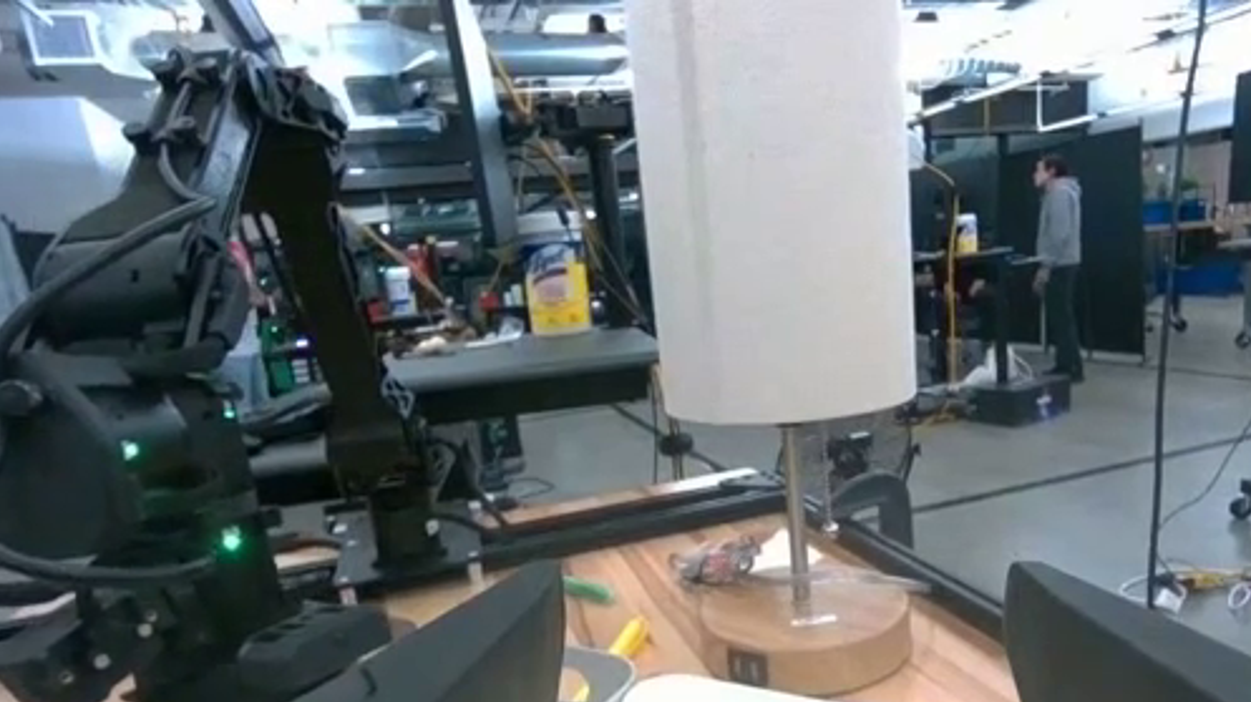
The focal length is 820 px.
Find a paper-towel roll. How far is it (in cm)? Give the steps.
Location: (774, 159)
Edges: (645, 215), (907, 200)
Span in pixels = √((907 - 645)² + (215 - 200)²) = 262 px
Physical span ≈ 13.9 cm
Distance = focal length × physical span / span in pixels = 820 × 13.9 / 262 = 43.5 cm
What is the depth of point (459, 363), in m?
1.162
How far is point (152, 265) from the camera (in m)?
0.358
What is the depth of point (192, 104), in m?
0.445
